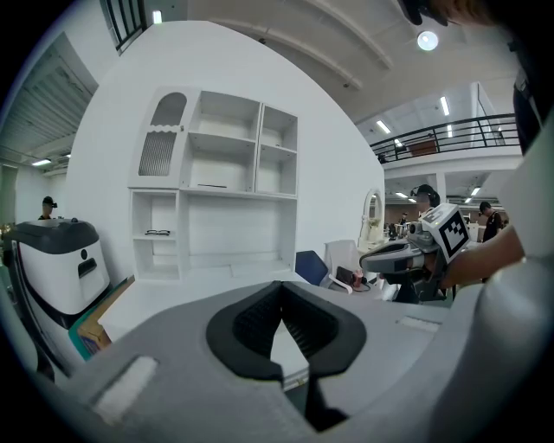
The spot at column 199, row 197 and the spot at column 330, row 256 differ in depth, and the closer of them is the spot at column 199, row 197.
The spot at column 348, row 169 sits deeper in the scene than the spot at column 168, row 205, by 28.1 inches.
Along the optical axis, the spot at column 394, row 159 is offset behind the spot at column 160, row 255 by 99.7 inches.
The photo places the spot at column 276, row 116 at a depth of 32.4 inches.
The spot at column 394, row 159 and the spot at column 348, row 169 sit about 144.3 inches from each other.
